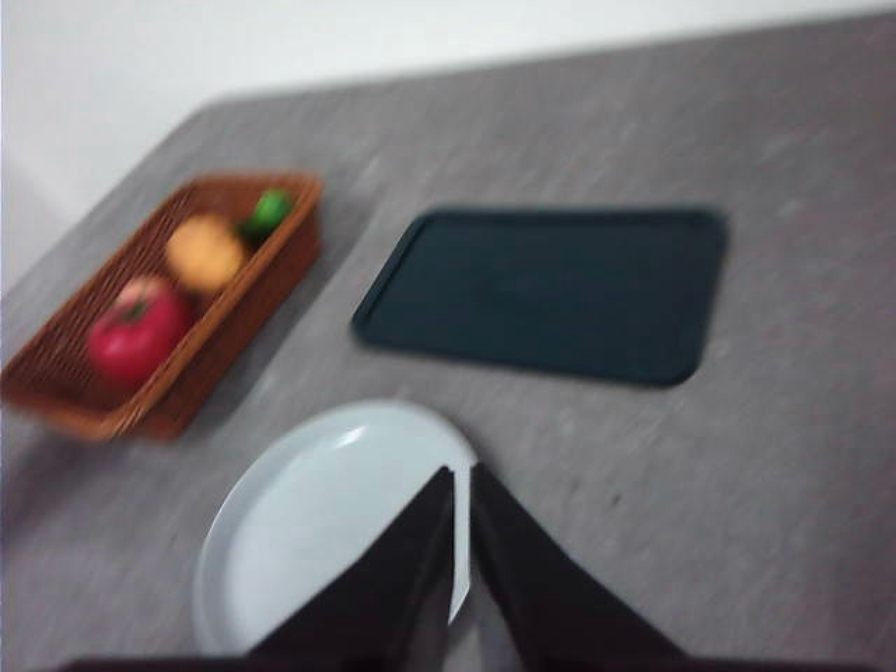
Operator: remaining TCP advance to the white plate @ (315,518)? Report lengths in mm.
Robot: 228 millimetres
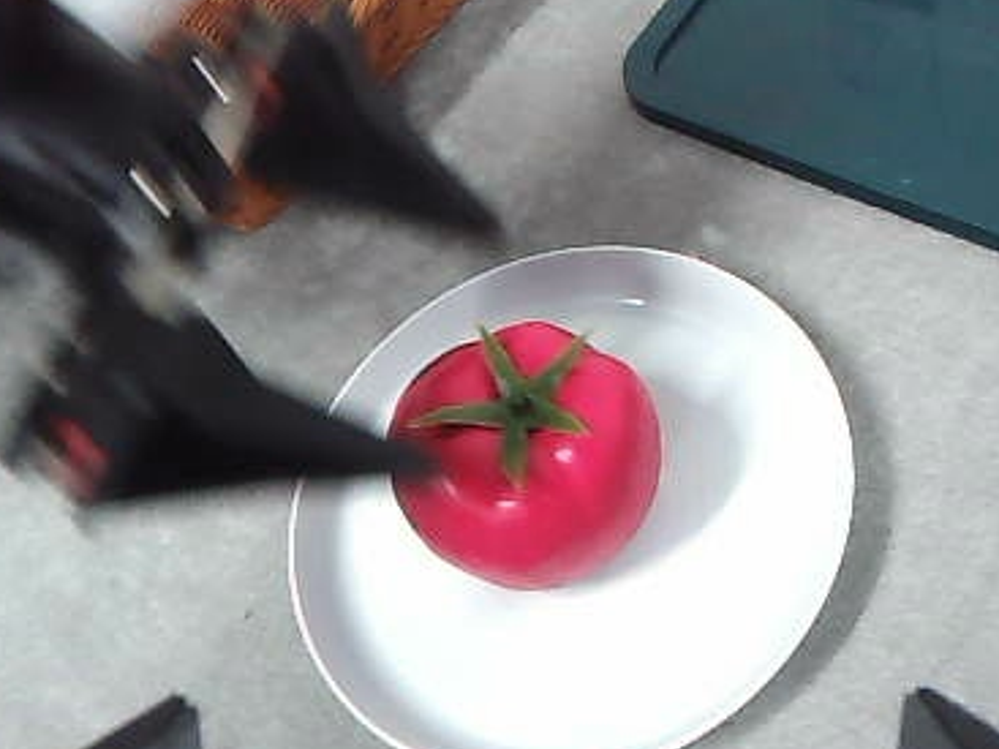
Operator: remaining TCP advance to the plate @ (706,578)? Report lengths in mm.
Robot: 227 millimetres
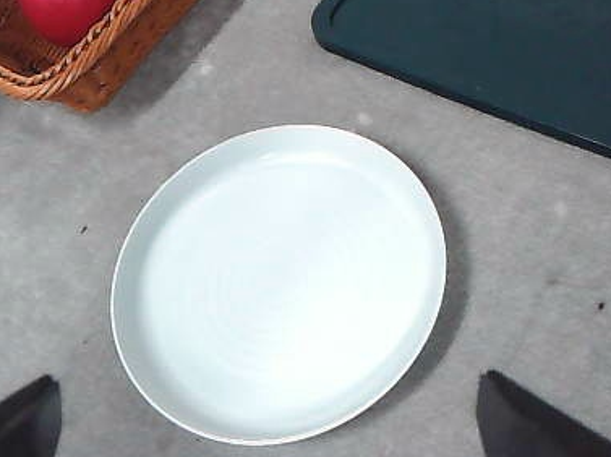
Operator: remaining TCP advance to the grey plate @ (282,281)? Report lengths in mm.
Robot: 255 millimetres
